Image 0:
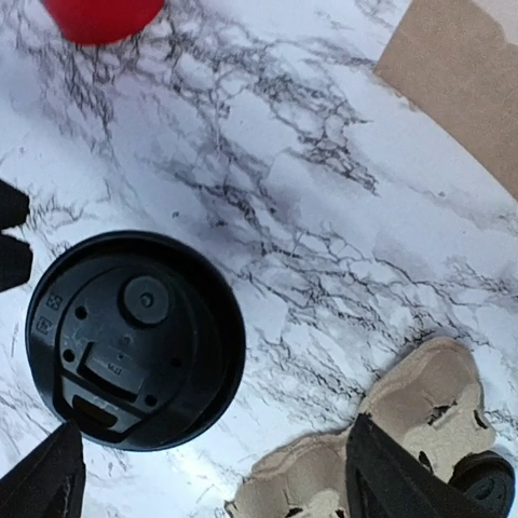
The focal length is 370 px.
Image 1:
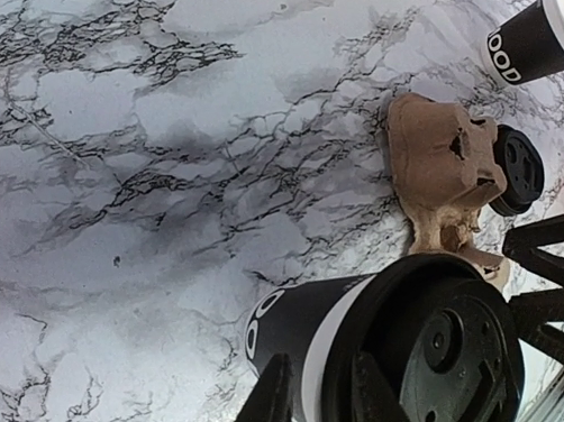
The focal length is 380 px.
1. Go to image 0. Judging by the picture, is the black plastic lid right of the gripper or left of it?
Left.
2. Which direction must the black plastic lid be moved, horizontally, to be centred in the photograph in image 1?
Left.
